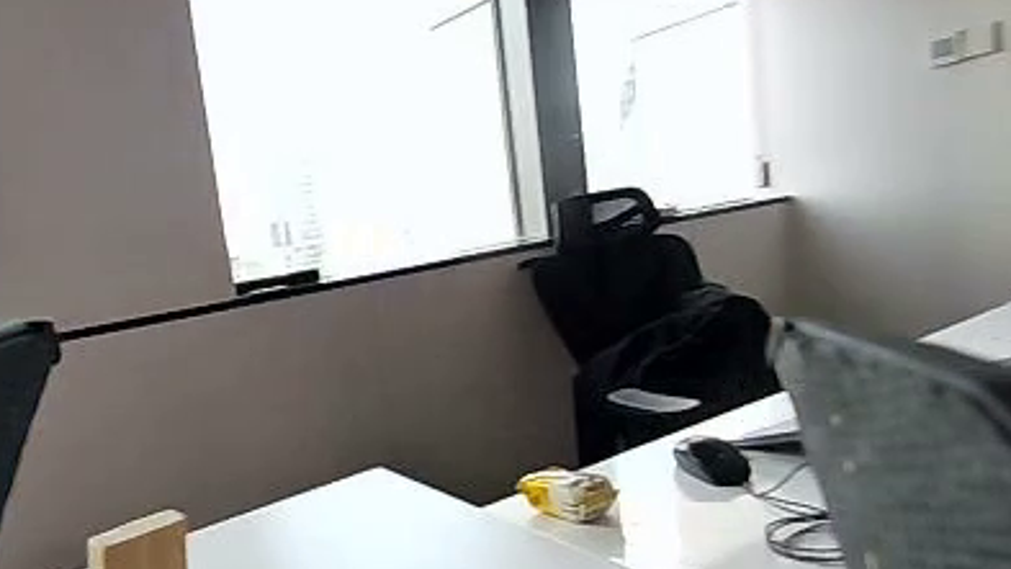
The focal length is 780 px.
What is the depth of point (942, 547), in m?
0.064
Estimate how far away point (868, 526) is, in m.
0.075
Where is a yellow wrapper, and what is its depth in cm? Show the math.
Position in the image: (572, 498)
Opposite edges: (517, 488), (611, 501)
Apparent span = sqrt((611 - 517)**2 + (501 - 488)**2) = 95 px
Real span ~ 10.2 cm
Distance from the camera = focal length * real span / apparent span = 780 * 10.2 / 95 = 83.7 cm
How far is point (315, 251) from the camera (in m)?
1.852
